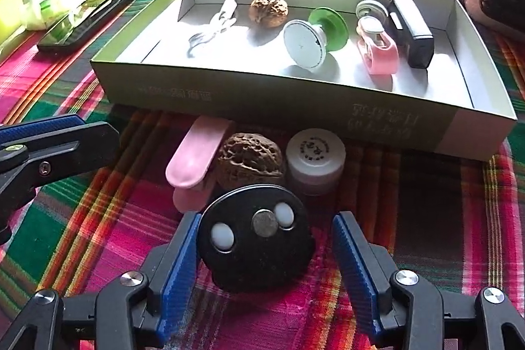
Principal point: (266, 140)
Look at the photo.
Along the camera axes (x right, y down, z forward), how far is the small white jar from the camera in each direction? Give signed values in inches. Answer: [0.9, 0.3, 5.3]
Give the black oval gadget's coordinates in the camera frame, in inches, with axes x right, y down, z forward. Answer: [-0.1, 1.4, 4.2]
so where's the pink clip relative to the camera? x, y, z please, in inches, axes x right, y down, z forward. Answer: [2.8, -2.2, 7.0]
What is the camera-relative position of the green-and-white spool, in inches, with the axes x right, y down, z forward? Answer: [1.1, -2.4, 7.0]
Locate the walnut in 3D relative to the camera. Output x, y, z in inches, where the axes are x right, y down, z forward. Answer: [0.1, -3.9, 8.6]
